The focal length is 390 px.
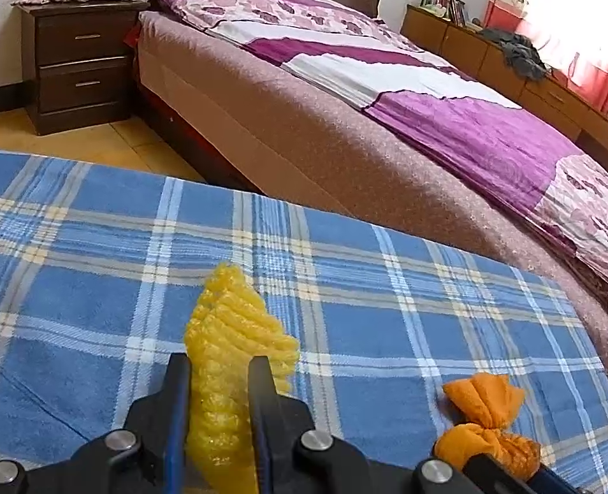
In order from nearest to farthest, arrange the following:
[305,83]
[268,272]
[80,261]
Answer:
[80,261] → [268,272] → [305,83]

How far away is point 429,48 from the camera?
2864mm

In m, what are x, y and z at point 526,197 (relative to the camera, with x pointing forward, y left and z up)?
(0.674, -0.439, 0.097)

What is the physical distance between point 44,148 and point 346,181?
43.11 inches

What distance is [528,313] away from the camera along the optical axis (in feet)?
0.947

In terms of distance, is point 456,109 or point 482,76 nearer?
point 456,109

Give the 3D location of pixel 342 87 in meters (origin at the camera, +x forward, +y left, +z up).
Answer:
(0.903, -0.107, 0.388)

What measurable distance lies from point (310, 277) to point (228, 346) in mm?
117

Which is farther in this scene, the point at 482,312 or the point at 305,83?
the point at 305,83

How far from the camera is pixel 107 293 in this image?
17.2 centimetres

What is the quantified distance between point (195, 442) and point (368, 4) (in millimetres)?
2949

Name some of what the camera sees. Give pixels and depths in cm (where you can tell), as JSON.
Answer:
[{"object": "bed", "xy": [420, 112], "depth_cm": 82.4}, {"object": "dark nightstand", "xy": [83, 67], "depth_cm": 117.9}, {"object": "yellow foam fruit net", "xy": [223, 348]}]

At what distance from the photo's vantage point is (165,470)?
0.206 ft

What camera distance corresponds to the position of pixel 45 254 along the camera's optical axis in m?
0.175

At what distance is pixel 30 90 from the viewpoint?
118.0 cm

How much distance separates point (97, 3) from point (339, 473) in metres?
1.551

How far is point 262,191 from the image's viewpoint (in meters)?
1.029

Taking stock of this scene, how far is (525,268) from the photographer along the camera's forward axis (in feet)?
2.029
